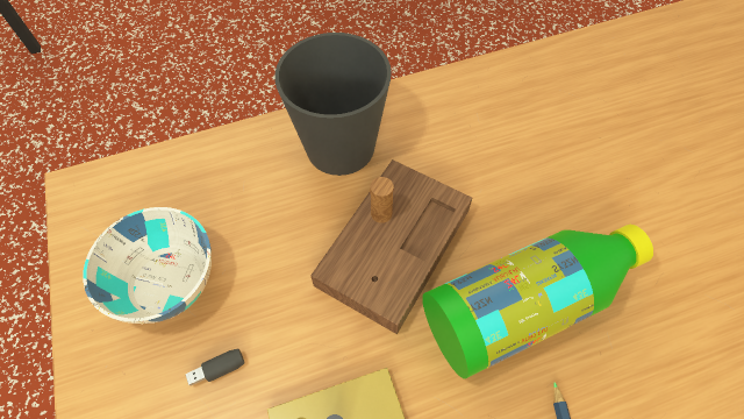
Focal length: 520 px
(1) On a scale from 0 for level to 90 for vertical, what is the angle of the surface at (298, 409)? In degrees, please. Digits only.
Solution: 0
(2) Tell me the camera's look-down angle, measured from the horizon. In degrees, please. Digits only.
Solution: 60
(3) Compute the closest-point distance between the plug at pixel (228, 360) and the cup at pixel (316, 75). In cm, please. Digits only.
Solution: 16.2
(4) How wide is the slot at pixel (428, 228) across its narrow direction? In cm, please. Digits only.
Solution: 2.1
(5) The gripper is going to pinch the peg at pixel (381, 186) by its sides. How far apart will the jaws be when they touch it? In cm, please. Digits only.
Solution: 1.7
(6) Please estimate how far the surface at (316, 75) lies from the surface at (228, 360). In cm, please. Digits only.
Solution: 23.5
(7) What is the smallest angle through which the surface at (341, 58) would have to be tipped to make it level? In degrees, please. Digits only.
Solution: 82
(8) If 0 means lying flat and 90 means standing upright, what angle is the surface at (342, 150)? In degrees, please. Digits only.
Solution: 82
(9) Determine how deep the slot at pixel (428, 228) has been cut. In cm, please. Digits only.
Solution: 0.6
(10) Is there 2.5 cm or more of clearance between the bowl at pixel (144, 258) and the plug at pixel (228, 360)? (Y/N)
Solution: Y
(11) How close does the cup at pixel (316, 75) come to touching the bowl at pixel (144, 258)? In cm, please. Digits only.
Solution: 10.3
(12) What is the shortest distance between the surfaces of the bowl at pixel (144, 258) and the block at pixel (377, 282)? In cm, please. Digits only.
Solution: 7.2
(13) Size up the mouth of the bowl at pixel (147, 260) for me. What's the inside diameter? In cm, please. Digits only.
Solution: 8.4
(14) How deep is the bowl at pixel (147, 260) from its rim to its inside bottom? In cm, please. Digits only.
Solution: 4.0
